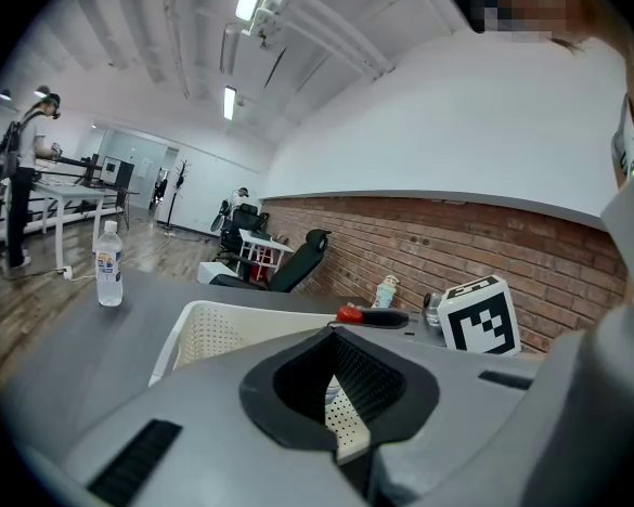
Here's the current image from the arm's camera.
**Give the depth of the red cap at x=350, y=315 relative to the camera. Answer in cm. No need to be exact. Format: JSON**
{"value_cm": 19}

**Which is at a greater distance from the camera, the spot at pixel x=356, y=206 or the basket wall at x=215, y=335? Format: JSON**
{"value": "spot at pixel x=356, y=206"}

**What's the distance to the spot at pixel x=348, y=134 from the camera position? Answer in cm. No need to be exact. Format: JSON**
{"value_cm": 132}

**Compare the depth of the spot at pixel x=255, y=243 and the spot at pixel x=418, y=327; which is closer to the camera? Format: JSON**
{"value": "spot at pixel x=418, y=327"}

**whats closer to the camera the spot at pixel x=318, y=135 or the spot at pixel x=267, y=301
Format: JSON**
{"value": "spot at pixel x=267, y=301"}

